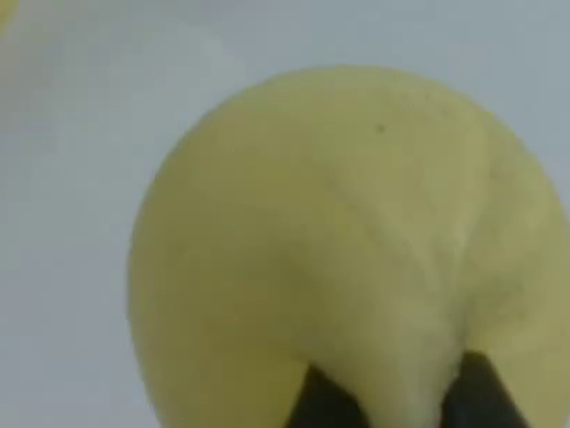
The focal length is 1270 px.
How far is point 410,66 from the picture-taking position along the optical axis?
0.219m

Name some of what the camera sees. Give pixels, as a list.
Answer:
- pale yellow steamed bun (348, 256)

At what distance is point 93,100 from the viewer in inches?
8.12

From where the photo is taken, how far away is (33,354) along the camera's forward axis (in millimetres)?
209

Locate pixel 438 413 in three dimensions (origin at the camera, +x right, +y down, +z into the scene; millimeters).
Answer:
(12, 16, 103)

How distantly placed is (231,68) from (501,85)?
0.049 meters

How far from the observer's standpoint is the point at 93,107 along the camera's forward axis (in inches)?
8.13

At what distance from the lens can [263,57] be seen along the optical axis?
0.213 metres

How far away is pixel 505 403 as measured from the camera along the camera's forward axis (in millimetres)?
105

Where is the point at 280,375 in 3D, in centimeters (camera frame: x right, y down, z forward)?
(0.0, 1.4, 11.4)

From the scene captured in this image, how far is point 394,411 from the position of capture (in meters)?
0.102

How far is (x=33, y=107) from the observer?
0.669ft
